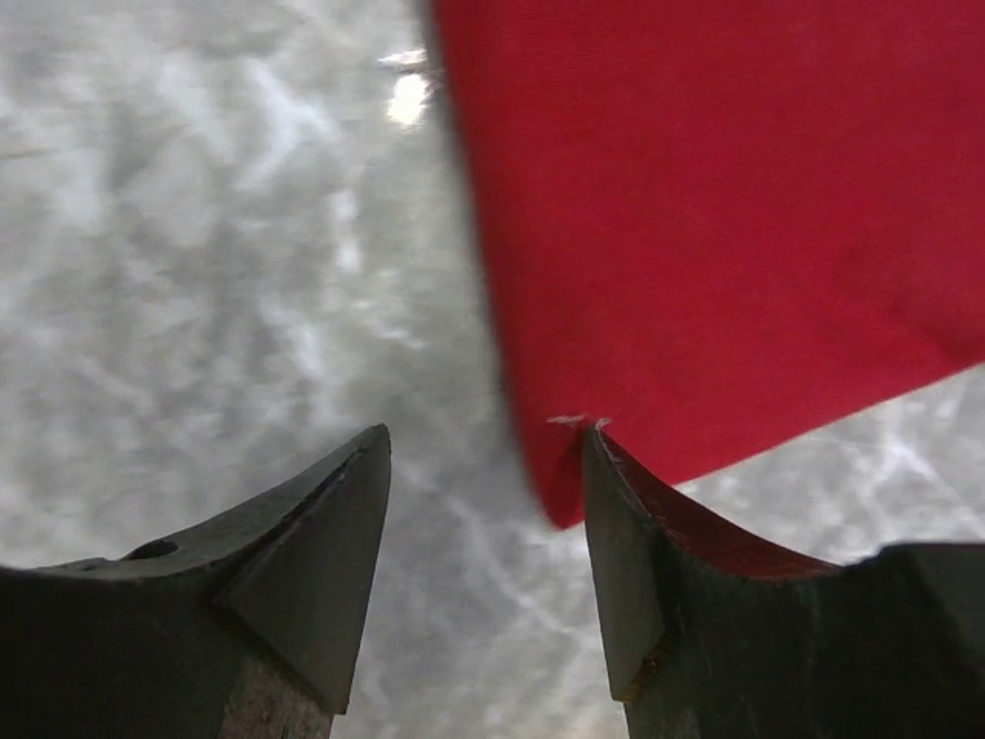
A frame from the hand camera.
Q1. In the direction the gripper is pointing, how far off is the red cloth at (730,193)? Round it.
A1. Roughly 2 inches.

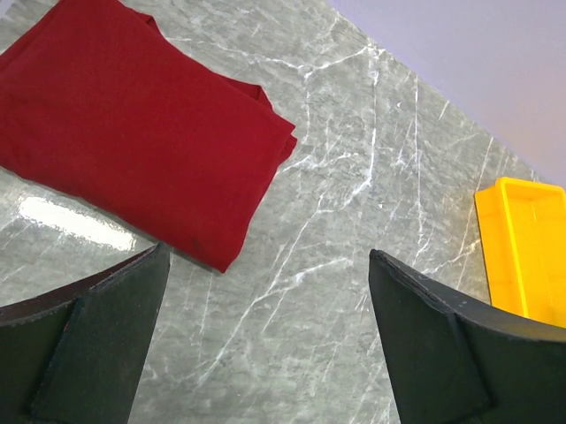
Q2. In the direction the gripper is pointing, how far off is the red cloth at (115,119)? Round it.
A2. Roughly 8 inches.

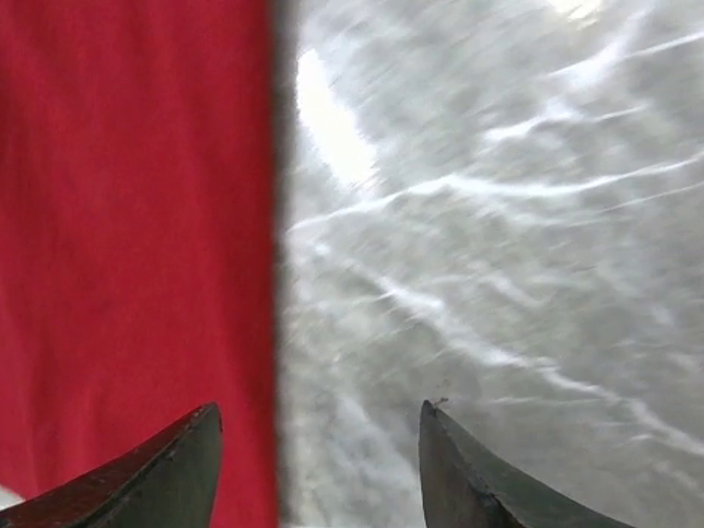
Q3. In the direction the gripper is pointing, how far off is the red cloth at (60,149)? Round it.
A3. Roughly 4 inches.

